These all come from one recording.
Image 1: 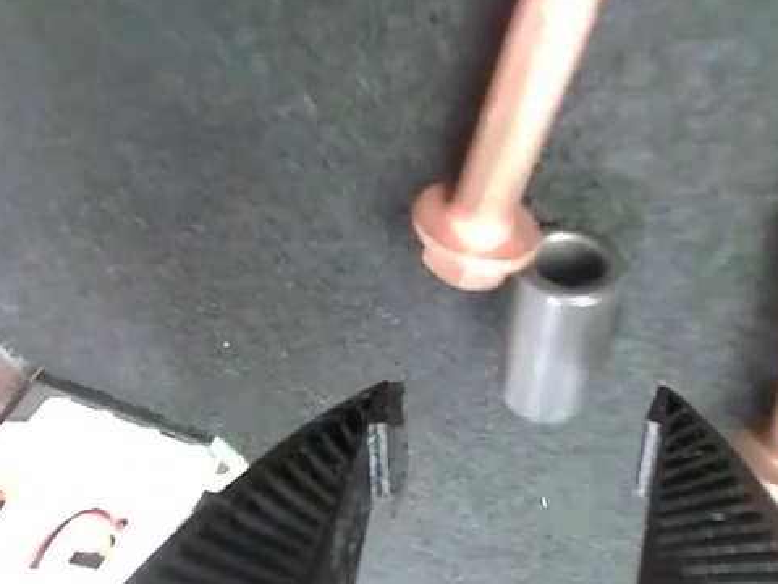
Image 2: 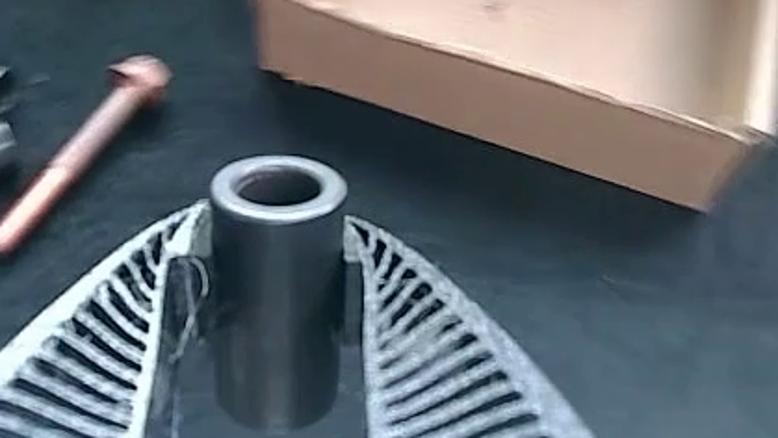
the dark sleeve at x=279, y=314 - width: 1.9 cm
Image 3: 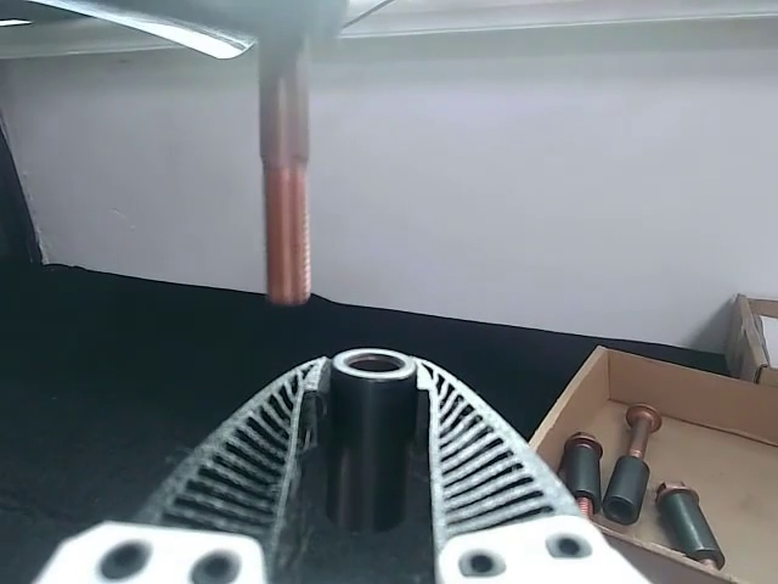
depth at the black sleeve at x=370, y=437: 12.0 cm
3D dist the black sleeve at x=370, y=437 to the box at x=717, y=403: 31.6 cm
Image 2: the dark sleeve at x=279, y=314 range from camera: 12.0 cm
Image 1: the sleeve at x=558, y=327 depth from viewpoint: 13.5 cm
